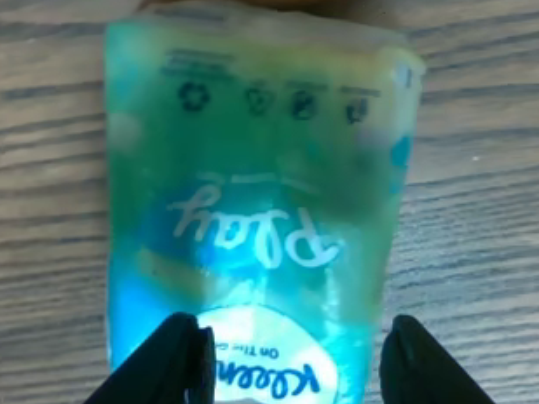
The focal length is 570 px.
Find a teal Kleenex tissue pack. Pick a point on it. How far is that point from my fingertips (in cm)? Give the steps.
Where the fingertips would meet: at (280, 346), depth ≈ 9.5 cm
Teal Kleenex tissue pack: at (248, 230), depth ≈ 9.6 cm
Forward = object depth - fingertip depth = 9.6 - 9.5 = 0.1 cm
Right of the fingertips ≈ -0.5 cm
Down from the fingertips ≈ -1.9 cm
Total distance = sqrt(forward^2 + right^2 + down^2) = sqrt(0.1^2 + (-0.5)^2 + (-1.9)^2) = 2.0 cm
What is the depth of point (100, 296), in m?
0.136
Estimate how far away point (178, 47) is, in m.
0.089
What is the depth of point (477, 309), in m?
0.136
